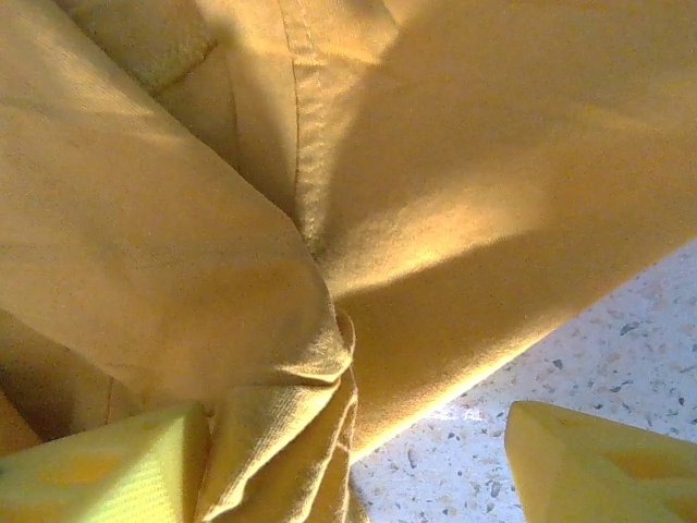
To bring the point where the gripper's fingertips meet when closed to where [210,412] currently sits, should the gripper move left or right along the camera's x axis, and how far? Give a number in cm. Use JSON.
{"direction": "left", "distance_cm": 3.4}

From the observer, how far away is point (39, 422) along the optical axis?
0.13 metres

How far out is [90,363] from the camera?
0.13 m

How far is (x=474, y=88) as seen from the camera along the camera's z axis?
10.8 centimetres

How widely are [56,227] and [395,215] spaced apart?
88 mm

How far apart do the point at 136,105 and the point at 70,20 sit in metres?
0.03

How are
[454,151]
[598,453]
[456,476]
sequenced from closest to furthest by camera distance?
[598,453], [454,151], [456,476]

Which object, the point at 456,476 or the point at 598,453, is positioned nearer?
the point at 598,453

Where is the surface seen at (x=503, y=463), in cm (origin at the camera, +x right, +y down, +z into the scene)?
(4.7, 6.0, 12.9)

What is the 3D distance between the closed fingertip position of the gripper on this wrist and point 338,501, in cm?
3.5

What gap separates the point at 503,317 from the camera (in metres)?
0.12

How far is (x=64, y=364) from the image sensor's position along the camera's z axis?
128 mm

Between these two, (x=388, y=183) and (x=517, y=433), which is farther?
(x=388, y=183)

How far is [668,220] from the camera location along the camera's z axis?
0.361ft

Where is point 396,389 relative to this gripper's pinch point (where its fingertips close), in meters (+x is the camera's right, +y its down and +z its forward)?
(0.012, 0.001, 0.030)

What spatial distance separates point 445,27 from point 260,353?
0.09 m

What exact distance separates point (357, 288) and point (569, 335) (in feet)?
0.20

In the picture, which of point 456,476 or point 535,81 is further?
point 456,476

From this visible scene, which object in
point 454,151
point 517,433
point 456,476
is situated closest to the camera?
point 517,433

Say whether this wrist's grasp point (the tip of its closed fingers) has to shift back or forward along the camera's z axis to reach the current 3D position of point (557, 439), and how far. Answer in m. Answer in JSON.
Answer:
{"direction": "back", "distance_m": 0.021}

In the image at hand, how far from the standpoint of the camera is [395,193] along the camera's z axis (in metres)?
0.11

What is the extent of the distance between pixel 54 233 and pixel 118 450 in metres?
0.07

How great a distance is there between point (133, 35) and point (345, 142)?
6.0cm

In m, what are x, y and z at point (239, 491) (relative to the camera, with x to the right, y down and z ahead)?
(-0.023, 0.047, 0.087)

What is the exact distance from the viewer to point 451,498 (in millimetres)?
133

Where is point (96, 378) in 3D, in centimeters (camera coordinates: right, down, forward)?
(-7.7, 3.4, 12.7)

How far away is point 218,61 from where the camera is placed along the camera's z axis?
0.354 feet
